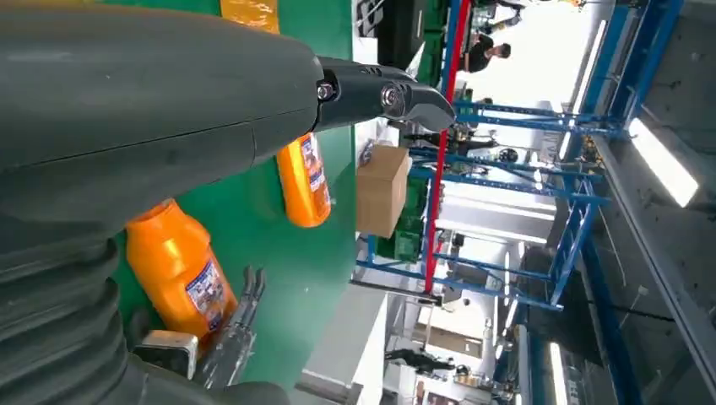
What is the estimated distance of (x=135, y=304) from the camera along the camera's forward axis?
379 mm

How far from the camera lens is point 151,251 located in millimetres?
325

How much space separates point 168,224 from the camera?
1.078 ft

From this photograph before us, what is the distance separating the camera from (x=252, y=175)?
561 mm

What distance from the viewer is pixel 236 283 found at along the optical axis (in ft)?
1.894

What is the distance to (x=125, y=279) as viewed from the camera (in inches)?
14.15
